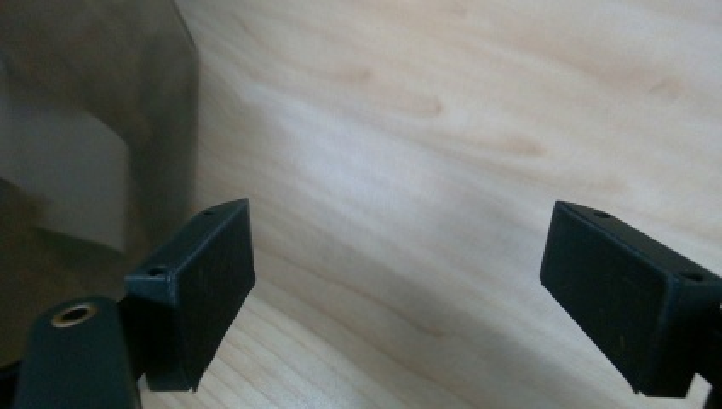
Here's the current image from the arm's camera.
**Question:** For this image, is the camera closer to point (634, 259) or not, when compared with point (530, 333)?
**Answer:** Yep.

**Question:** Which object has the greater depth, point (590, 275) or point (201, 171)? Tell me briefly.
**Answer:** Point (201, 171) is the more distant one.

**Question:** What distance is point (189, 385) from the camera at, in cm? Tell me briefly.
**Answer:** I'd say 6.8 cm.

